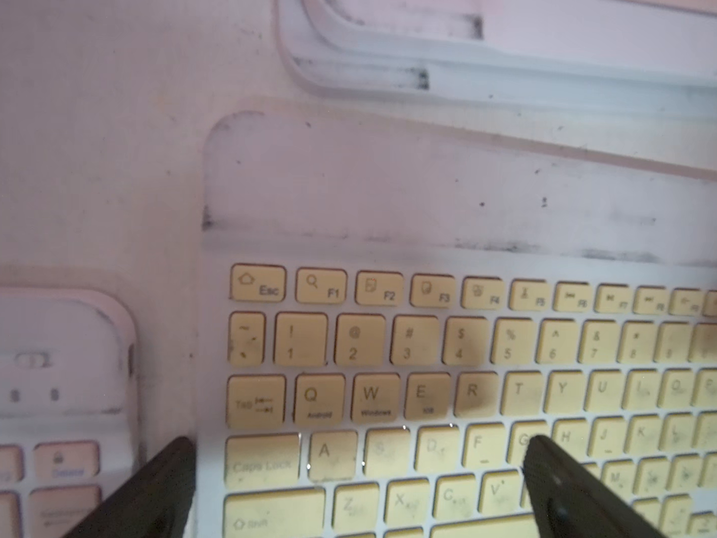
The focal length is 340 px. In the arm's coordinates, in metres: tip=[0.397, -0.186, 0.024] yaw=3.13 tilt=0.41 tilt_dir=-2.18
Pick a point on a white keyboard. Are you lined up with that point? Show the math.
White keyboard: pixel (5, 442)
Spot straight below the gripper: (352, 437)
Error right in the image ≈ -0.087 m
Error up in the image ≈ 0.011 m
Image right, in the arm's axes = (cos(yaw), sin(yaw)) = (cos(3.13), sin(3.13)) = (-1.000, 0.012)
Image up, in the arm's axes = (-sin(yaw), cos(yaw)) = (-0.012, -1.000)
Move = error right * image right + error up * image up = -0.087 * (-1.000, 0.012) + 0.011 * (-0.012, -1.000) = (0.087, -0.012) m
New position = tip + move = (0.397, -0.186) + (0.087, -0.012) = (0.484, -0.198) m
Distance to move = sqrt(0.087^2 + (-0.012)^2) = 0.088 m
Lined up (within 0.02 m)? 0.088 >= 0.02, so no
